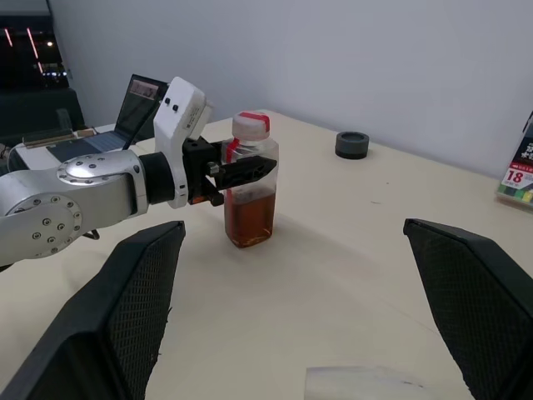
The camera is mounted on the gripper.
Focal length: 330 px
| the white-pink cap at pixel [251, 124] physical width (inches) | 1.4 |
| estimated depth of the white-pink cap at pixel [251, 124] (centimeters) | 31.1 |
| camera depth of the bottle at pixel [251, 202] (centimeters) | 35.8 |
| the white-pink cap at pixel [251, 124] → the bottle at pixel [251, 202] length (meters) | 0.087 |
